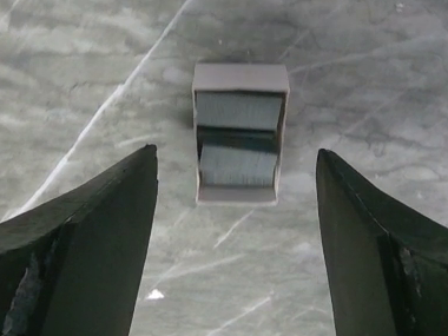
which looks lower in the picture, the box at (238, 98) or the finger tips the finger tips
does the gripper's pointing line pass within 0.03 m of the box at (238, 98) yes
